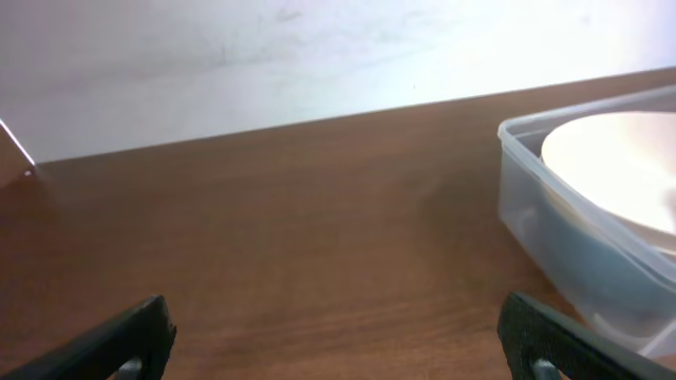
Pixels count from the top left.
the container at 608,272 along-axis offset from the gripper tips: 10.0 centimeters.
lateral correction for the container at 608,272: Right.
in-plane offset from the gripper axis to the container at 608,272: Right: 17.2 centimeters, then down: 6.9 centimeters.
